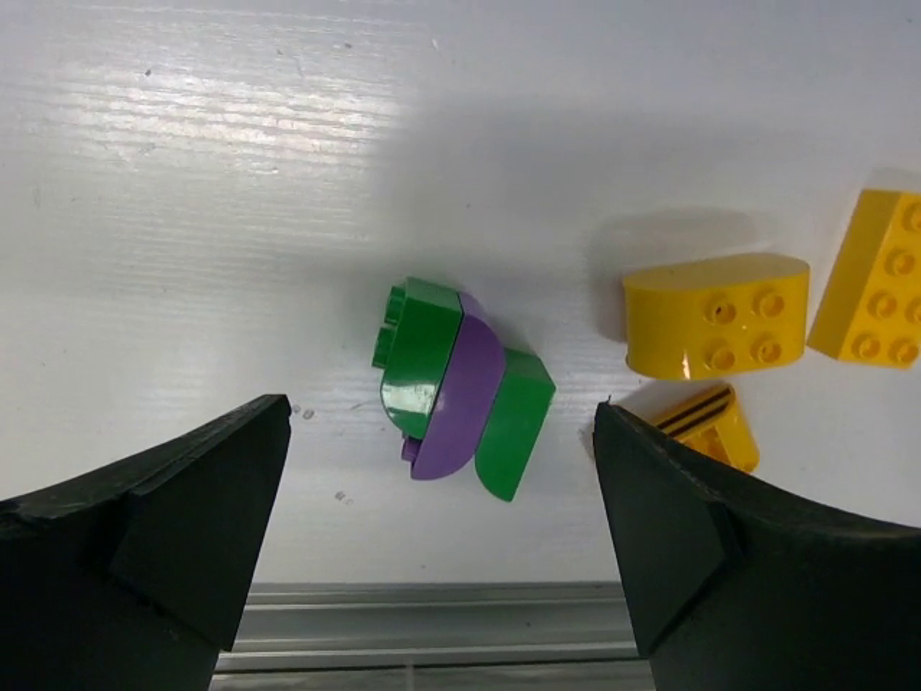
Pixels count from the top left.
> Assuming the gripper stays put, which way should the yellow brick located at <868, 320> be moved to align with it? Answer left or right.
Left
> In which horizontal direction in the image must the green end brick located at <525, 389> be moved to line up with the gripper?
Left
